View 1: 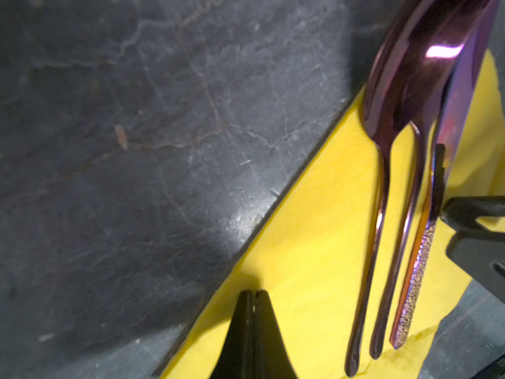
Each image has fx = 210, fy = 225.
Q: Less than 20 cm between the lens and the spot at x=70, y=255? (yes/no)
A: Yes
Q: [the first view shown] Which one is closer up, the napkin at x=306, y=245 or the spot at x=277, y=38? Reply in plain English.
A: Pretty sure it's the spot at x=277, y=38.
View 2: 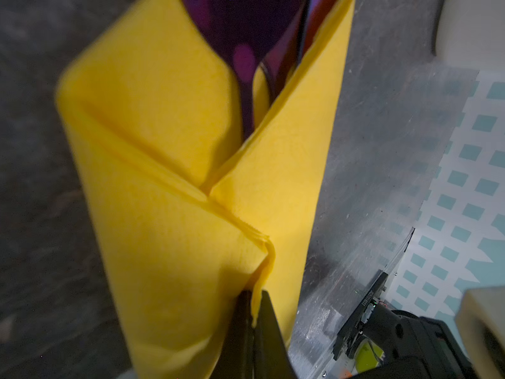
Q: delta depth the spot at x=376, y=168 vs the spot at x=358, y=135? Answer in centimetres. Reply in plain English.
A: Approximately 4.9 cm.
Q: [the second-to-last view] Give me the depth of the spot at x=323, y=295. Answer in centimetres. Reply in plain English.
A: 11.4 cm.
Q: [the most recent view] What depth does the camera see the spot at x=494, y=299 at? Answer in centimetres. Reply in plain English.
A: The depth is 7.2 cm.
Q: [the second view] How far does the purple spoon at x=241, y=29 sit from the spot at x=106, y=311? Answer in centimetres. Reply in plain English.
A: Best guess: 8.3 cm.
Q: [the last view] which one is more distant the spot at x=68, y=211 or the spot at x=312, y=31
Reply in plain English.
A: The spot at x=312, y=31, by depth.
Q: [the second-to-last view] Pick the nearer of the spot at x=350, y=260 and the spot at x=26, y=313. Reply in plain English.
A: Closer: the spot at x=26, y=313
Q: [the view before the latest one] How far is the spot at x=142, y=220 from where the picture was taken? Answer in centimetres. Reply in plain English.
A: About 7.0 cm from the camera.
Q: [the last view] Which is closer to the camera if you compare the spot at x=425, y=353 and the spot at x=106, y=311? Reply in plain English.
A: The spot at x=106, y=311 is closest.
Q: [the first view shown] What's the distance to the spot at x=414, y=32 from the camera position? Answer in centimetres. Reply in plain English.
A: Maybe 7.3 cm.
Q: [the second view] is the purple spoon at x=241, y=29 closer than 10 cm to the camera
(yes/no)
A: Yes
